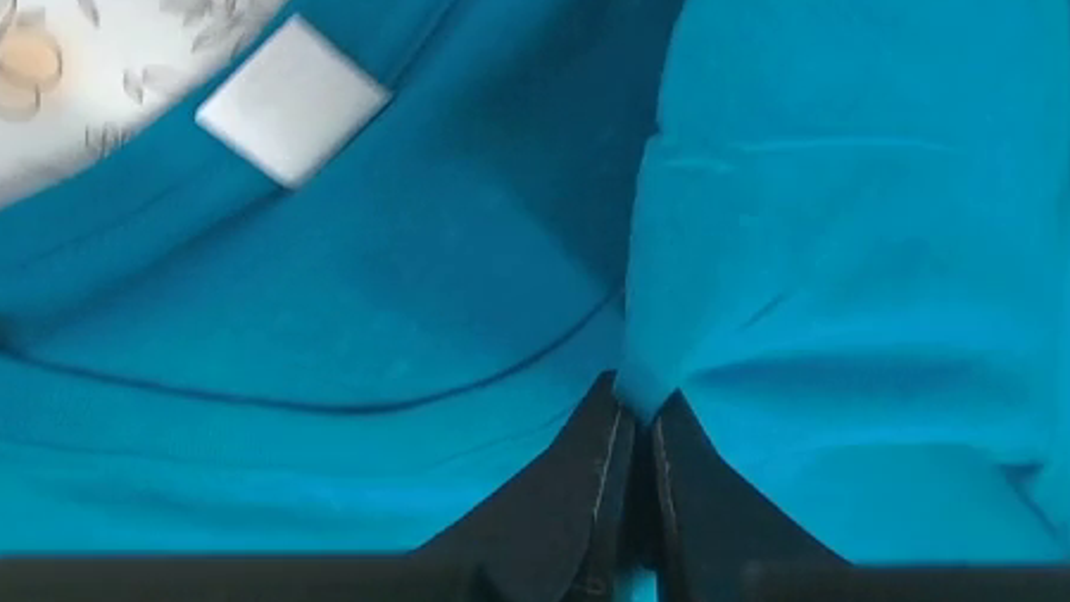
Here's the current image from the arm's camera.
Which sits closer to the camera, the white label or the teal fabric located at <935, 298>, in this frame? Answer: The white label
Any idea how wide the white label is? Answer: 1.0 inches
